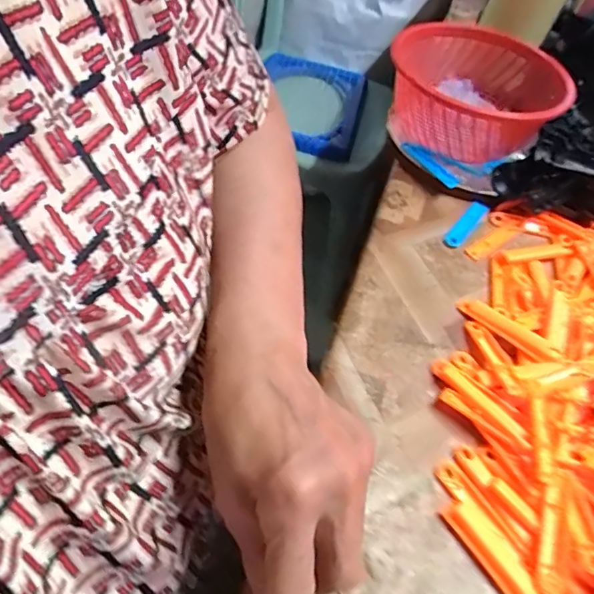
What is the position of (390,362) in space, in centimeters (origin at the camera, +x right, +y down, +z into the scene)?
(7.0, 4.9, 37.3)

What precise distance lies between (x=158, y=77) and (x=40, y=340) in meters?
0.12

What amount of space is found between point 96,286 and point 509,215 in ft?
1.35

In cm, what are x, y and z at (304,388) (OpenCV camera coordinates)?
(0.4, 4.7, 25.9)

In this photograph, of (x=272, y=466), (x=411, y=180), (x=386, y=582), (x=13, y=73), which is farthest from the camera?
(x=411, y=180)

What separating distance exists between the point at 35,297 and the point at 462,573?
0.892 ft

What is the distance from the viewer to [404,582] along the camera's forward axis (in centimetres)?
28.2

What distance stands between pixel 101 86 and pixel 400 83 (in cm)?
40.0

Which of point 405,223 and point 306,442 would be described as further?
point 405,223

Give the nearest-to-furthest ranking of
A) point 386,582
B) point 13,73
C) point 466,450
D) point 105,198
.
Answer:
point 13,73
point 105,198
point 386,582
point 466,450

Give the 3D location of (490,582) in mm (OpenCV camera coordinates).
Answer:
(111, 164, 287)

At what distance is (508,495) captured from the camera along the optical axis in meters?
0.31

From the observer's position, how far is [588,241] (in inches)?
18.13

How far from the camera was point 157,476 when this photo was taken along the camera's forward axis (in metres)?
0.25

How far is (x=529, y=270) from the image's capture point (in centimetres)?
44.5

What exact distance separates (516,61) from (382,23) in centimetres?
64.1

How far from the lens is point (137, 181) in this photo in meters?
0.21

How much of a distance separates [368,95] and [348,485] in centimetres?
119.1

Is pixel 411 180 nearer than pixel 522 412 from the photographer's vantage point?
No

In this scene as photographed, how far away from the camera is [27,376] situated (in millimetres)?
169

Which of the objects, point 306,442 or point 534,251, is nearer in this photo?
point 306,442

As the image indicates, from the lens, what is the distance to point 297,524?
20.7 centimetres

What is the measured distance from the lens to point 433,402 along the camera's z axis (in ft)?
1.17
